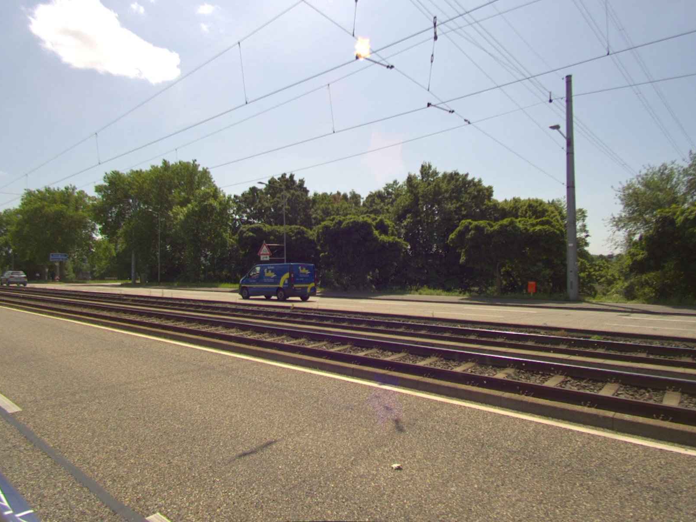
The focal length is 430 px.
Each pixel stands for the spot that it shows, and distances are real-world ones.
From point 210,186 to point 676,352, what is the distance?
58050mm

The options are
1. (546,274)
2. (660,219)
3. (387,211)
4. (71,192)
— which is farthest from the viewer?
(71,192)

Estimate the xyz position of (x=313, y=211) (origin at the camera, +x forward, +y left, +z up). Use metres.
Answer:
(51.38, 4.15, 5.67)

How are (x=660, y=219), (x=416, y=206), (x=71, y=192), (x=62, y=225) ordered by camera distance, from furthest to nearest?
(x=71, y=192) → (x=62, y=225) → (x=416, y=206) → (x=660, y=219)

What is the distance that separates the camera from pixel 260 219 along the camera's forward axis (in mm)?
50288

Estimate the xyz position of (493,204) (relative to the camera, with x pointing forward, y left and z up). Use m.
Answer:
(43.00, -14.20, 5.39)

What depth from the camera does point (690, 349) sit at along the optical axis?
8045 millimetres

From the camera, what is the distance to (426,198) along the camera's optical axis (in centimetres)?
4278

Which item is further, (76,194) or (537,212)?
(76,194)

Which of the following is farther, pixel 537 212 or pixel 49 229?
pixel 49 229

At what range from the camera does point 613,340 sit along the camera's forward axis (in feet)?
28.8

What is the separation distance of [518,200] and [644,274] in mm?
24111

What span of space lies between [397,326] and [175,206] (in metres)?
47.6

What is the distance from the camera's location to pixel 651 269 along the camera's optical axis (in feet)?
68.8

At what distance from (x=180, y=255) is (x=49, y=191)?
34.4 m

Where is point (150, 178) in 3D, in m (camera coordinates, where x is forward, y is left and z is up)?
(58.39, 27.07, 10.96)

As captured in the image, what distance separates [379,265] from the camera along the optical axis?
31.5 metres

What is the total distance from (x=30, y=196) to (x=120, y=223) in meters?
24.8

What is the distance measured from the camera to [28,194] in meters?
74.2

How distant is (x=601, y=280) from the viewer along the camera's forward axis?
40.9 metres

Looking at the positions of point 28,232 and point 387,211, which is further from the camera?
point 28,232

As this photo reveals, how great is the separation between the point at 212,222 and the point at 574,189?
123 ft

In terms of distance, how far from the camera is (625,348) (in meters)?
8.65
